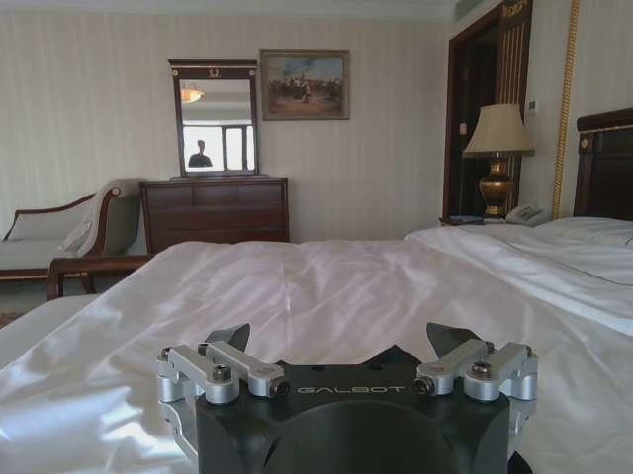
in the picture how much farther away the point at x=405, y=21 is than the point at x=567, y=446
approximately 3.06 m
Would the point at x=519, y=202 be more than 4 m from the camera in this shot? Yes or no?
no
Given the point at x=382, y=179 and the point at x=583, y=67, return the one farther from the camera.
the point at x=382, y=179
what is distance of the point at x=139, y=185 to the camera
approximately 3.05 m
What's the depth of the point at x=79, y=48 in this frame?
approximately 3.20 m
